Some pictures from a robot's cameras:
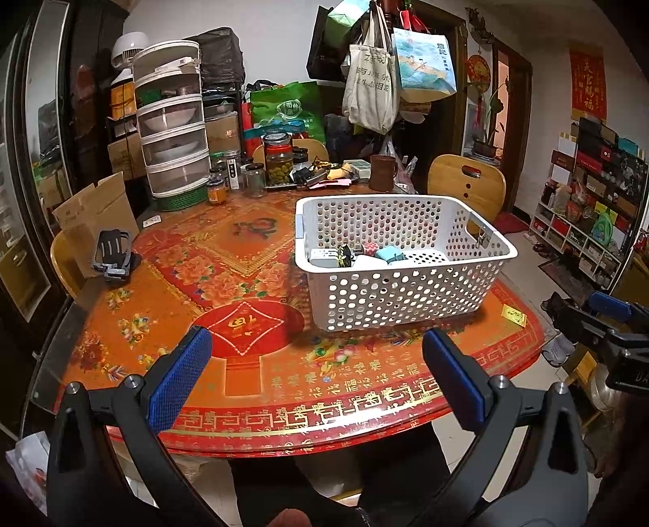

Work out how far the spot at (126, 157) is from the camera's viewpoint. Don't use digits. ninety-four centimetres
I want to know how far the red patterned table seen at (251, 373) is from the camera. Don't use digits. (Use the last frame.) twenty-nine centimetres
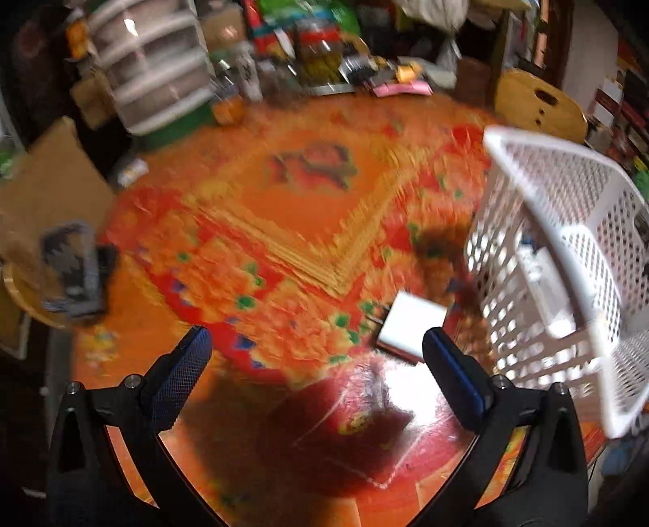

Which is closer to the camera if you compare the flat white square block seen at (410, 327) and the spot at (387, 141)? the flat white square block seen at (410, 327)
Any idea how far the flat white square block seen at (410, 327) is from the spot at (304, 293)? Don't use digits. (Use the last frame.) ten centimetres
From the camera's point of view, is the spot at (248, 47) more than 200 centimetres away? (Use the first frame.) nope
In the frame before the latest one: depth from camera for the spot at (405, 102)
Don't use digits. ninety-two centimetres
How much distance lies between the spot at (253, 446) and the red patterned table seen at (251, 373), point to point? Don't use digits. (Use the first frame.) ten centimetres
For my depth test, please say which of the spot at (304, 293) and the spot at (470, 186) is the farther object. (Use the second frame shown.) the spot at (470, 186)
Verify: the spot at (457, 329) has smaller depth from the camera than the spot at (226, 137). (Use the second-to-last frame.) yep
